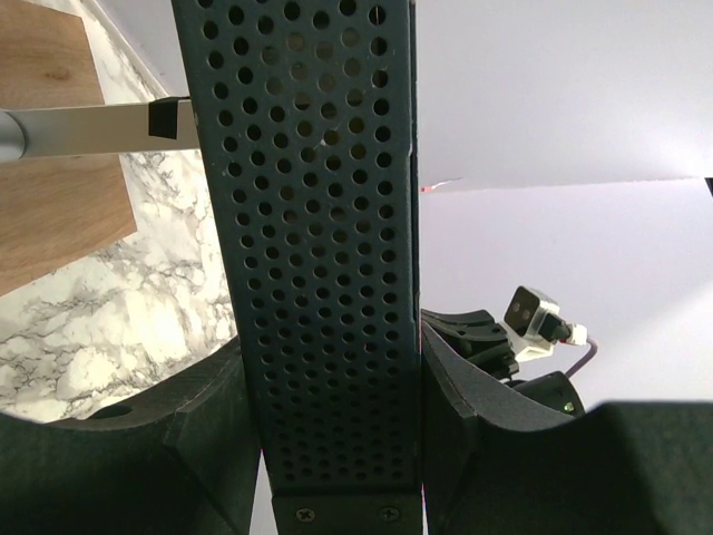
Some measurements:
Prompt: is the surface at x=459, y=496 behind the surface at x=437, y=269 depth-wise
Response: No.

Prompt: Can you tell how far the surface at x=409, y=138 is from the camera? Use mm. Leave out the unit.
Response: 83

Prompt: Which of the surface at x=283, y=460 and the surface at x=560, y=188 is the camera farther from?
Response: surface at x=560, y=188

